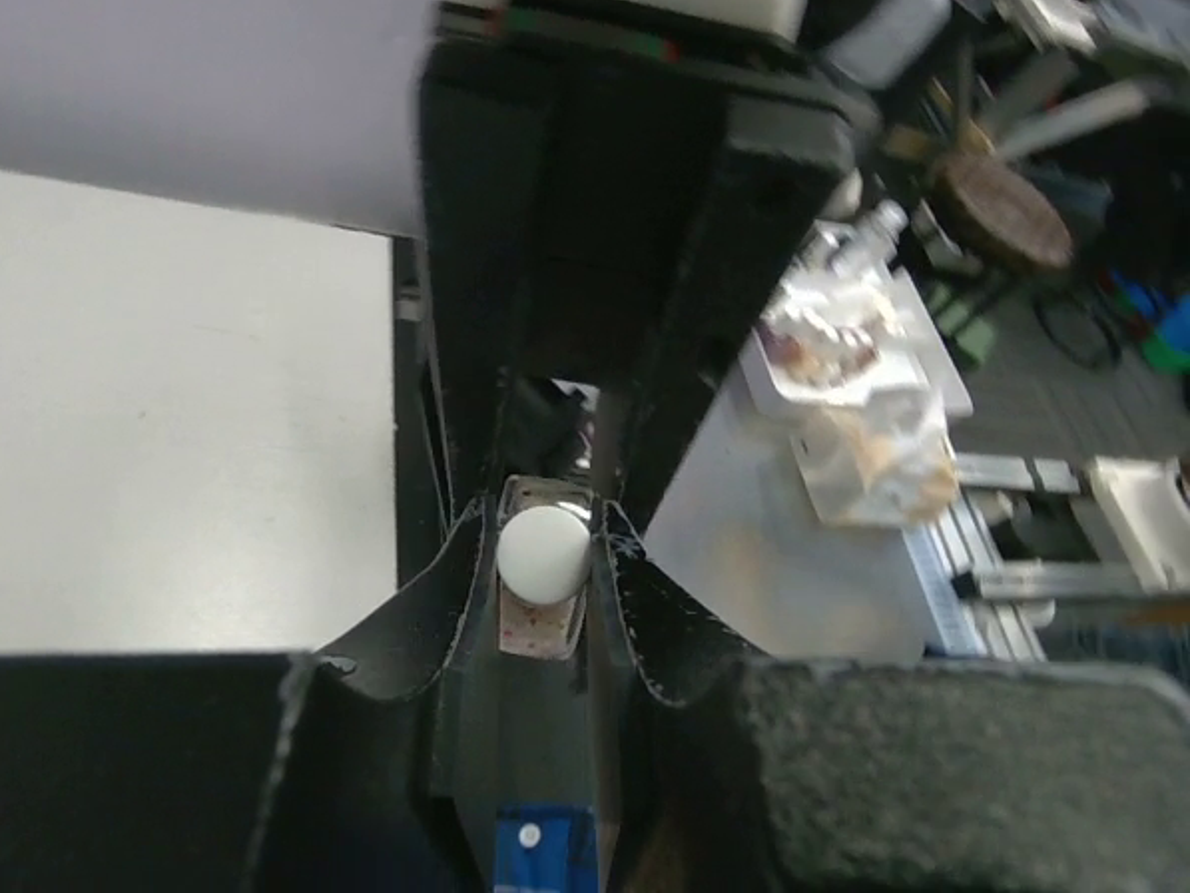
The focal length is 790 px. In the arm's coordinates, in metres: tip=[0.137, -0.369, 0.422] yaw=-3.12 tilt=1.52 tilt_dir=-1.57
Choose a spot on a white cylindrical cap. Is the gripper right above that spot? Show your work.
White cylindrical cap: pixel (541, 555)
Where the gripper would land: (297, 834)
Offset right in the image: about -0.006 m, ignoring height (the point only appears right of the landing spot because of the viewpoint)
Offset up in the image: about -0.017 m, ignoring height (the point only appears above the landing spot because of the viewpoint)
Image right, in the arm's axes = (cos(yaw), sin(yaw)) = (cos(-3.12), sin(-3.12)) = (-1.000, -0.022)
Image up, in the arm's axes = (-sin(yaw), cos(yaw)) = (0.022, -1.000)
Move = offset right * image right + offset up * image up = -0.006 * (-1.000, -0.022) + (-0.017) * (0.022, -1.000) = (0.006, 0.017) m
Target = tip + move = (0.137, -0.369) + (0.006, 0.017) = (0.143, -0.352) m
Length of the move = sqrt(0.006^2 + 0.017^2) = 0.018 m
Lined up (within 0.02 m)? 0.018 < 0.02, so yes
